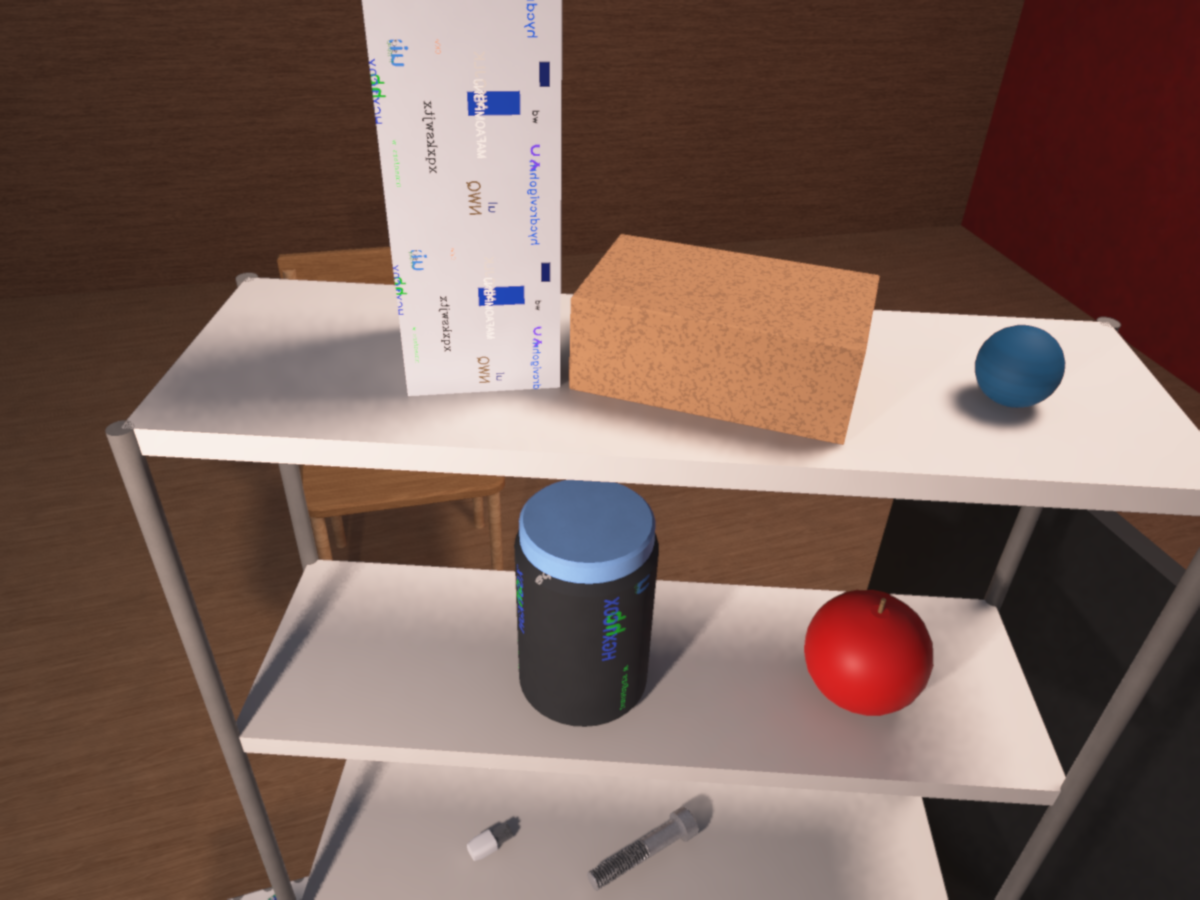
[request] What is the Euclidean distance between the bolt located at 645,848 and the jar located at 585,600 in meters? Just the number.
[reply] 0.332
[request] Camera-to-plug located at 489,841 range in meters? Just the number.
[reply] 0.716
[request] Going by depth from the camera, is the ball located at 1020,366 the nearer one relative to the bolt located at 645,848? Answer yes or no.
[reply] yes
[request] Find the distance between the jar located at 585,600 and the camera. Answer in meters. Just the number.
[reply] 0.481
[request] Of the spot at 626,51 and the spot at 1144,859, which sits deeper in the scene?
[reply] spot at 626,51
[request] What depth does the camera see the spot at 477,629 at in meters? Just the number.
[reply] 0.613
